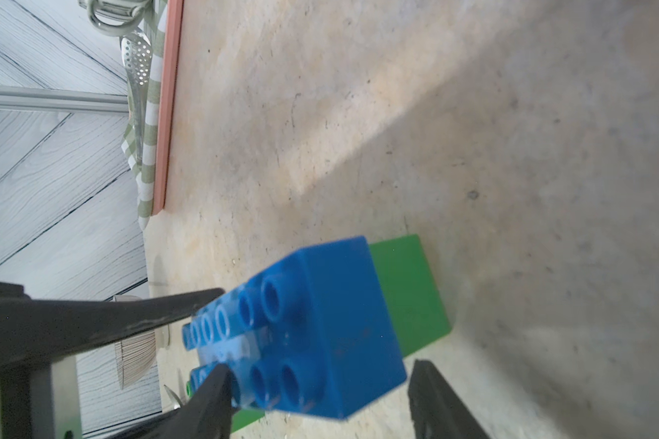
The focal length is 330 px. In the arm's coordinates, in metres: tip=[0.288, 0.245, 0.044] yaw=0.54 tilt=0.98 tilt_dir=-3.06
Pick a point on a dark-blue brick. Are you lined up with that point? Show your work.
Dark-blue brick: at (330, 326)
Going straight down, the gripper lands at: (329, 367)
Error right in the picture ~ 0.019 m
Error up in the picture ~ 0.024 m
Picture right, in the arm's axes = (cos(yaw), sin(yaw)) = (cos(0.54), sin(0.54)) = (0.858, 0.514)
Picture up, in the arm's axes = (-sin(yaw), cos(yaw)) = (-0.514, 0.858)
Move = error right * picture right + error up * picture up = 0.019 * (0.858, 0.514) + 0.024 * (-0.514, 0.858) = (0.004, 0.030) m
Target = tip + move = (0.288, 0.245) + (0.004, 0.030) = (0.292, 0.275) m
Length of the move = sqrt(0.004**2 + 0.030**2) = 0.030 m
Lined up (within 0.02 m)? 0.030 >= 0.02, so no
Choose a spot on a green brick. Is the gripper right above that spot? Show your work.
Green brick: at (412, 289)
Going straight down, the gripper lands at: (329, 367)
Error right in the picture ~ 0.008 m
Error up in the picture ~ 0.017 m
Picture right, in the arm's axes = (cos(yaw), sin(yaw)) = (cos(0.54), sin(0.54)) = (0.858, 0.514)
Picture up, in the arm's axes = (-sin(yaw), cos(yaw)) = (-0.514, 0.858)
Move = error right * picture right + error up * picture up = 0.008 * (0.858, 0.514) + 0.017 * (-0.514, 0.858) = (-0.002, 0.019) m
Target = tip + move = (0.288, 0.245) + (-0.002, 0.019) = (0.286, 0.264) m
Length of the move = sqrt((-0.002)**2 + 0.019**2) = 0.019 m
Lined up (within 0.02 m)? 0.019 < 0.02, so yes
